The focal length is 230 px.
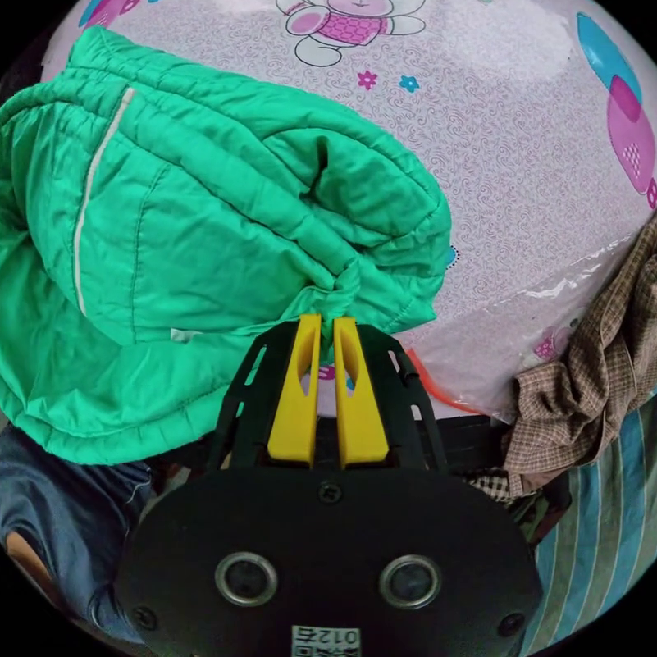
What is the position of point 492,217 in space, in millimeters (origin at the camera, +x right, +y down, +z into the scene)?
(119, -78, 130)

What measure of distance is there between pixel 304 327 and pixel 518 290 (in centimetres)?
19.0

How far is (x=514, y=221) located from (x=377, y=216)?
0.401 ft

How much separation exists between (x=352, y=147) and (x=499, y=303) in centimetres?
18.1

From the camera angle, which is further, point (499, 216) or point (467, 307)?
point (467, 307)

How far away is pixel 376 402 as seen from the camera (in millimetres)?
75

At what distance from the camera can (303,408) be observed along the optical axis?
0.073 m

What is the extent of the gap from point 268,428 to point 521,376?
28.4 cm

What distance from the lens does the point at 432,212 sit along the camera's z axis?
3.67 inches

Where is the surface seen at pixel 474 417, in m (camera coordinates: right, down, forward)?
(0.216, 0.134, 0.291)

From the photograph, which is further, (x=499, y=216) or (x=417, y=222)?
(x=499, y=216)

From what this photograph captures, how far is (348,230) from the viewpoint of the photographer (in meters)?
0.112

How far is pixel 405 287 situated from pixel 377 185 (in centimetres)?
6.9

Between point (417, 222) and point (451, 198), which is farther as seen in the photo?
point (451, 198)

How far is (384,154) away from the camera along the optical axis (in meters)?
0.075

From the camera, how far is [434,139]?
105 mm

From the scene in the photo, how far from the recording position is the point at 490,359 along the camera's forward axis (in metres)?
0.218

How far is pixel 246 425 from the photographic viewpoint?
6.6cm

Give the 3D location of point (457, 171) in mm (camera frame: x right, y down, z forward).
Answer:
(85, -101, 116)

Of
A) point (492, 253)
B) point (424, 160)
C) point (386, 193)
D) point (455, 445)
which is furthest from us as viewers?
point (455, 445)

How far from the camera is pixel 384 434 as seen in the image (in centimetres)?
6.5

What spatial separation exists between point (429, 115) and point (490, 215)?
0.081 m

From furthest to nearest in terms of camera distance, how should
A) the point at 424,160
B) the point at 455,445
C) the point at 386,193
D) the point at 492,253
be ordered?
the point at 455,445, the point at 492,253, the point at 424,160, the point at 386,193
